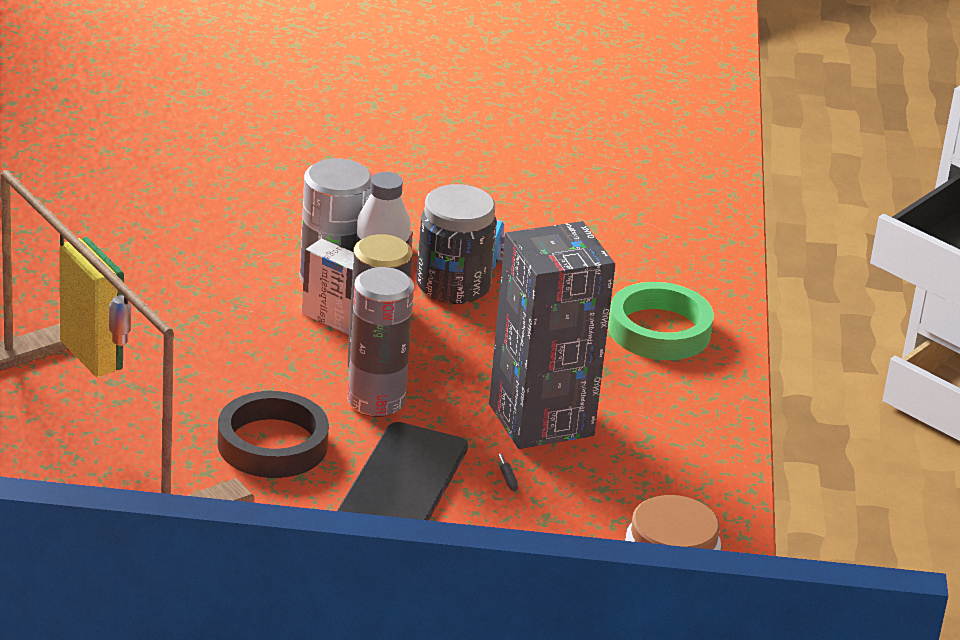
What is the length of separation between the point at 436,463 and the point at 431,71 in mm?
731

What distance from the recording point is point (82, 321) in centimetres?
242.0

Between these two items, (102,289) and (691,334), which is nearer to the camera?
(102,289)

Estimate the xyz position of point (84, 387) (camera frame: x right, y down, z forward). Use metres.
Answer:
(-0.361, 0.062, 2.557)

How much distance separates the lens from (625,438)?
8.385ft

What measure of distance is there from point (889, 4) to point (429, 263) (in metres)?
2.81

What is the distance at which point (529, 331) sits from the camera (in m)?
2.46

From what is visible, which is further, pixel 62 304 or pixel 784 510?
pixel 784 510

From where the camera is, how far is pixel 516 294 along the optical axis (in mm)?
2475

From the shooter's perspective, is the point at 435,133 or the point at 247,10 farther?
the point at 247,10

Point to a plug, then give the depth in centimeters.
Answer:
[508,474], 248.2 centimeters

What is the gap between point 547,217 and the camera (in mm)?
2863

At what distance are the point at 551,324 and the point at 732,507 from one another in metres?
0.23

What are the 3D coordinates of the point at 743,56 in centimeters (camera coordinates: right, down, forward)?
(29.9, -29.9, 318.3)

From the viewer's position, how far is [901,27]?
17.238ft

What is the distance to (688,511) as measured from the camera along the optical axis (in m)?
2.27

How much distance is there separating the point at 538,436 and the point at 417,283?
270mm

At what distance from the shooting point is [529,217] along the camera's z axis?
2.86 meters
